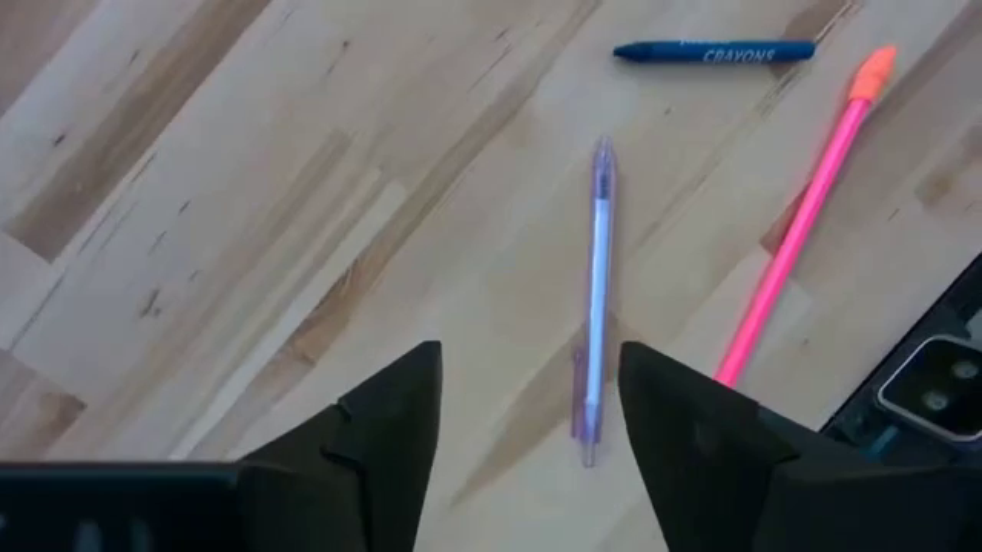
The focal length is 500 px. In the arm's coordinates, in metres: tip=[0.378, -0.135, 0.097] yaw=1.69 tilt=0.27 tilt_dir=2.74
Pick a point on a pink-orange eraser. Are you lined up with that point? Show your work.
Pink-orange eraser: pixel (875, 71)
Spot straight below the gripper: (484, 296)
Gap right in the image ≈ 0.178 m
Gap up in the image ≈ 0.099 m
Image right, in the arm's axes = (cos(yaw), sin(yaw)) = (cos(1.69), sin(1.69)) = (-0.119, 0.993)
Image up, in the arm's axes = (-sin(yaw), cos(yaw)) = (-0.993, -0.119)
Move = gap right * image right + gap up * image up = 0.178 * (-0.119, 0.993) + 0.099 * (-0.993, -0.119) = (-0.119, 0.165) m
New position = tip + move = (0.378, -0.135) + (-0.119, 0.165) = (0.259, 0.030) m
Length of the move = sqrt((-0.119)^2 + 0.165^2) = 0.203 m
Lined up (within 0.02 m)? 0.203 >= 0.02, so no
